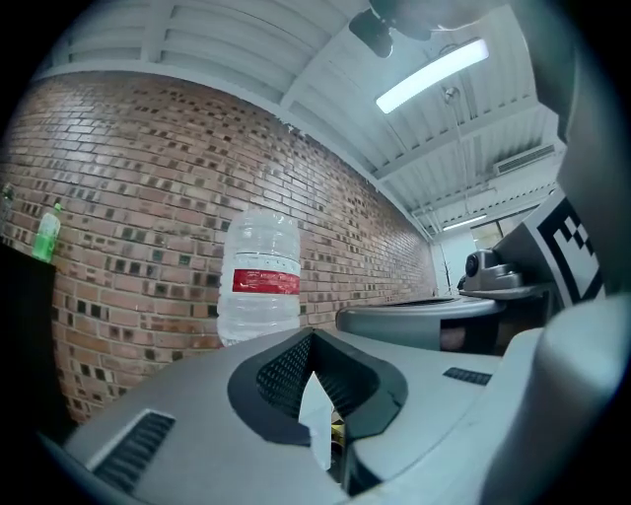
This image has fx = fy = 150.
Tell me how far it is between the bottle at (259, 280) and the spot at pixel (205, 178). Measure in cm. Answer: ~60.7 centimetres
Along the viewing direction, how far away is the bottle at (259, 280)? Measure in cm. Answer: ~33.4 centimetres
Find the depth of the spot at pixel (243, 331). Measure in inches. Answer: ~11.1 inches
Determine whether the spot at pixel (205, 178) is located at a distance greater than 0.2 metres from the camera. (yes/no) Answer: yes
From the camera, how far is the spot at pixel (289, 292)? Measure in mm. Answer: ~365 millimetres
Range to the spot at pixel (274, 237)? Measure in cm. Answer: ~39.2 centimetres
